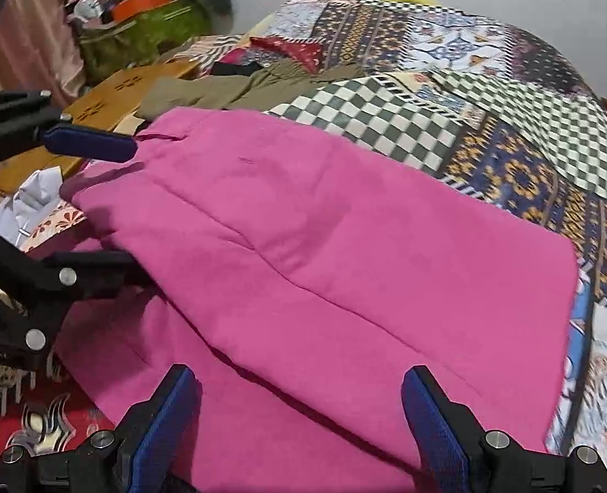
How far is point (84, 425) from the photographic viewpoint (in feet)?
0.311

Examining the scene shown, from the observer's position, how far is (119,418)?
97 millimetres

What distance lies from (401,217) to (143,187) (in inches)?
5.59

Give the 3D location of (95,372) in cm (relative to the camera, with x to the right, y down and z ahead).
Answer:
(-8.3, 4.8, 11.0)

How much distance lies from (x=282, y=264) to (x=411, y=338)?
6.5cm

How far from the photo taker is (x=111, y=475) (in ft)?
0.180

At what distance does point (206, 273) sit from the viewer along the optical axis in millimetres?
136

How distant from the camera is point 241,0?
4.390 ft

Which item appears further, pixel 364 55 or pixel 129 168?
pixel 364 55

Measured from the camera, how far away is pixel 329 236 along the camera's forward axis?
0.165 m

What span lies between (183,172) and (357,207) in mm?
100

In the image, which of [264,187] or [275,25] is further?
[275,25]

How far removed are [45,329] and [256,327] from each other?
3.03 inches

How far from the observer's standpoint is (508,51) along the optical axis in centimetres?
44.8

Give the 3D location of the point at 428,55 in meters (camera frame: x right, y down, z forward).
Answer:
(0.231, -0.364, 0.535)

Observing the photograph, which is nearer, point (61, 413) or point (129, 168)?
point (61, 413)

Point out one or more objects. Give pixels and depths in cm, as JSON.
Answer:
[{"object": "cluttered green bag", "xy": [137, 27], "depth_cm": 113.9}]

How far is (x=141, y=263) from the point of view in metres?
0.132
